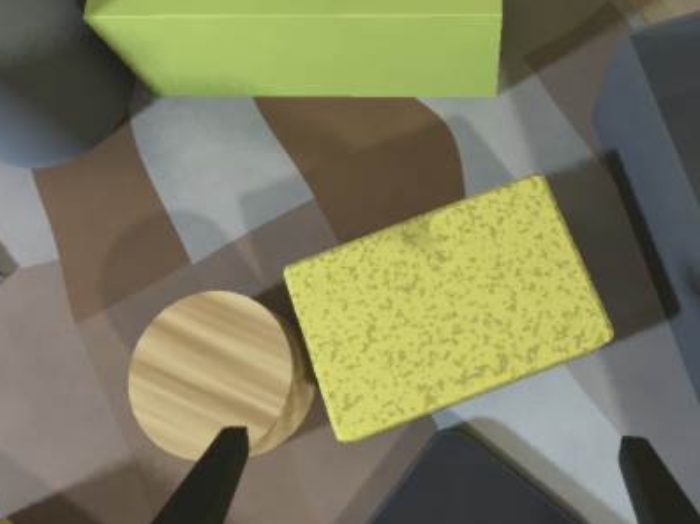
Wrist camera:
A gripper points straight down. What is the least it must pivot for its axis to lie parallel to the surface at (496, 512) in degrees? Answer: 90
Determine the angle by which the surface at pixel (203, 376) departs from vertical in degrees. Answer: 90
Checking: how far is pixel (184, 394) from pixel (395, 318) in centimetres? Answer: 7.4
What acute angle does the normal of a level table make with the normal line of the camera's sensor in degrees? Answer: 17
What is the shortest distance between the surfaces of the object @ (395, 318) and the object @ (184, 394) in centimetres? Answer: 0.5
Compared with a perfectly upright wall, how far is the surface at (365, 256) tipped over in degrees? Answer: 90
